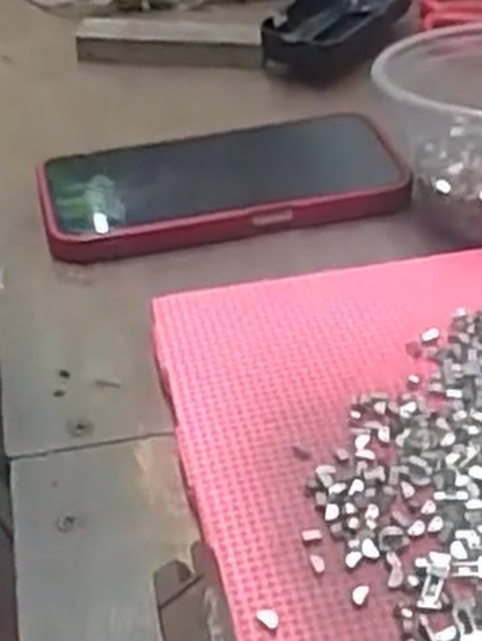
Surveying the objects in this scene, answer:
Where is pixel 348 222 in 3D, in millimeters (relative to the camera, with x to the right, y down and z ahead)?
(50, -44, 469)

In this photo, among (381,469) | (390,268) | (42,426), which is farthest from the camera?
(390,268)

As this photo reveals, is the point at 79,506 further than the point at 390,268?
No

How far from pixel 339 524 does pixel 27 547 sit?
0.103 meters

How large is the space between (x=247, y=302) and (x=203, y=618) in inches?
6.11

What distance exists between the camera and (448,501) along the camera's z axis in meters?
0.307

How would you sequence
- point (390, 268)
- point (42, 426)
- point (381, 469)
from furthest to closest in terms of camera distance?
point (390, 268) → point (42, 426) → point (381, 469)

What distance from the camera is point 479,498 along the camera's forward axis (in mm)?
306

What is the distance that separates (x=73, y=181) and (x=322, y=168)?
122mm

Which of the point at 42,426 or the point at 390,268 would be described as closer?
the point at 42,426

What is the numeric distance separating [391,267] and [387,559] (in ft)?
0.518

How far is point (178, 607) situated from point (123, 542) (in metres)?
0.042

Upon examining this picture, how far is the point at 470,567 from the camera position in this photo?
11.23 inches

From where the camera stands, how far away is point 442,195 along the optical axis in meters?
0.434

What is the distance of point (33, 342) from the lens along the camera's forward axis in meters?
0.409

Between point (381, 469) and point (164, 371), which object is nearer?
point (381, 469)

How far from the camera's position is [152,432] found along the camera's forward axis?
14.24 inches

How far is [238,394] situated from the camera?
0.354 meters

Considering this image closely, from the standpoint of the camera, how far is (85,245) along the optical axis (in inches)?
17.51

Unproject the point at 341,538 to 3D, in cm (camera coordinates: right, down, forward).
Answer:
(3.1, 6.7, 29.8)

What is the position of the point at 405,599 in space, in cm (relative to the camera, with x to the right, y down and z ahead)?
(4.7, 8.0, 27.9)

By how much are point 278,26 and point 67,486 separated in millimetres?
364

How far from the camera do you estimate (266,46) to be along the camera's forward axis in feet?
1.938
